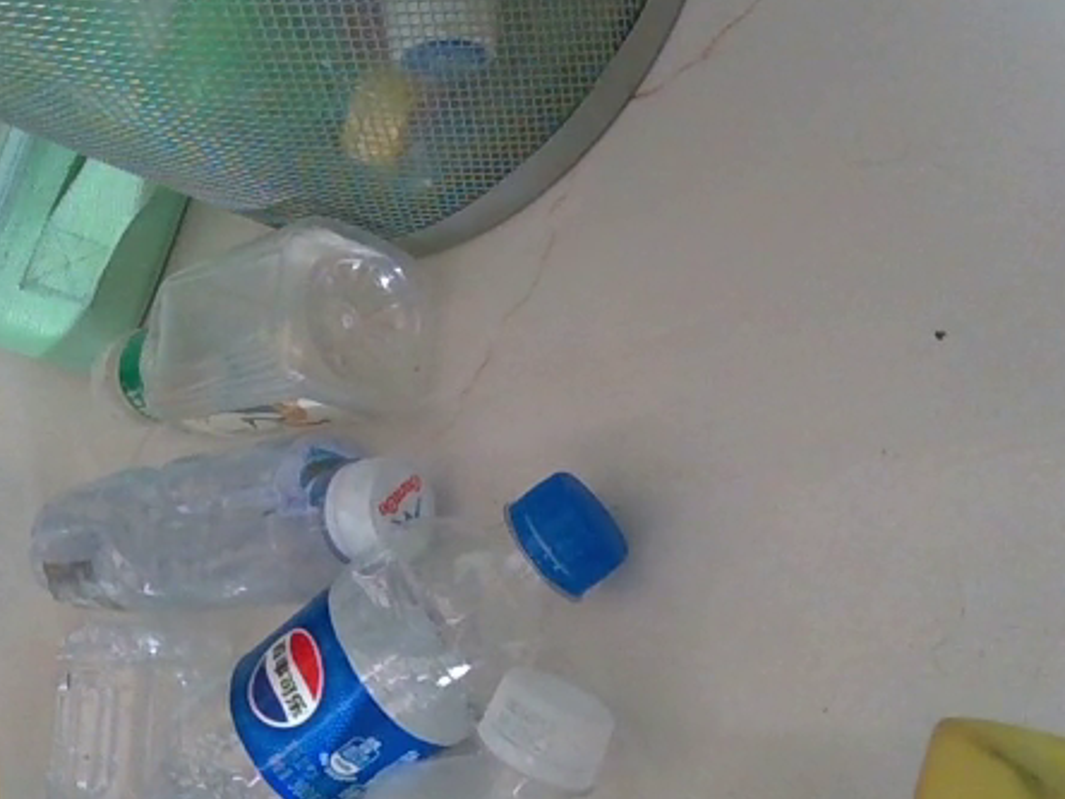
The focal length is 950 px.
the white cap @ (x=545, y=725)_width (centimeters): 2.9
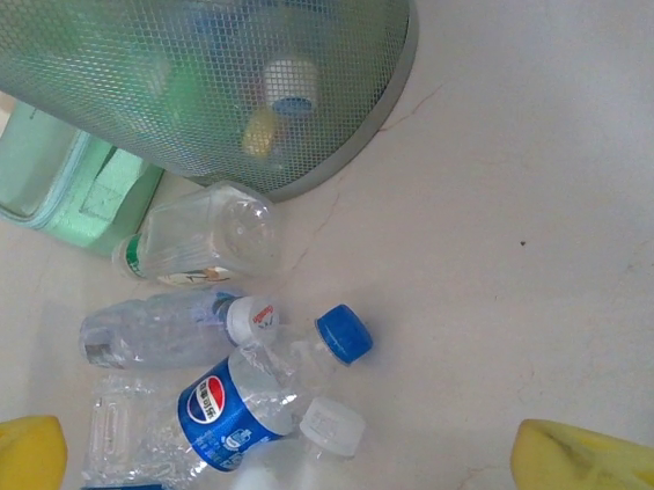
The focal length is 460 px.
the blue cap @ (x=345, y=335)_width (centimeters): 2.2
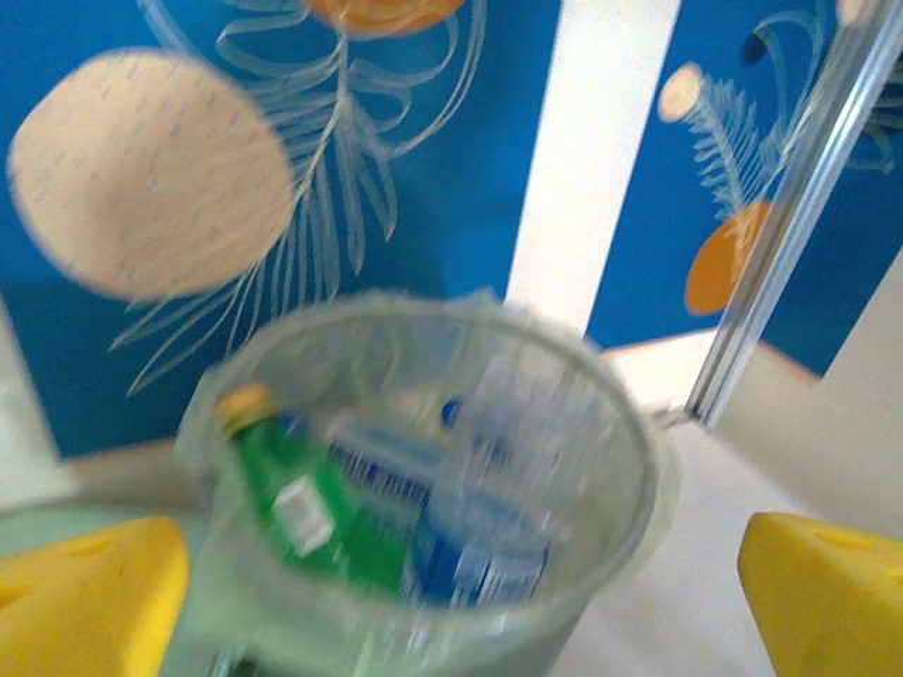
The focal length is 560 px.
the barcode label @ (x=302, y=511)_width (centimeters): 2.2
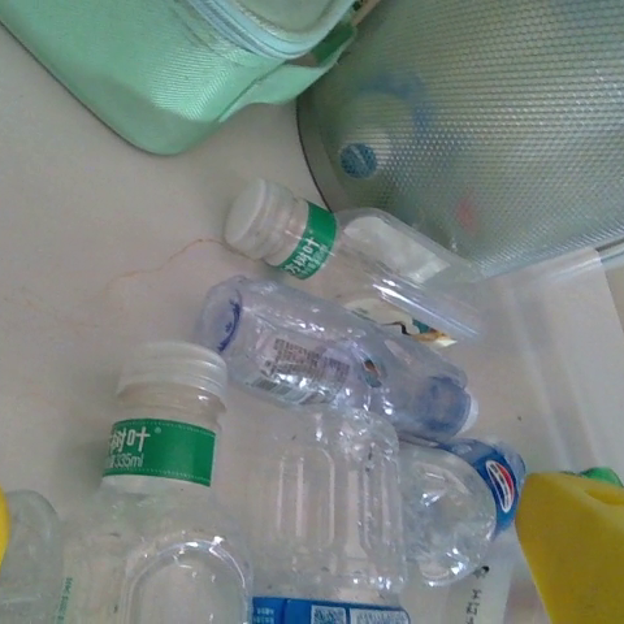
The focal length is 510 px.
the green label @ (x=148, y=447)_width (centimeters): 1.8
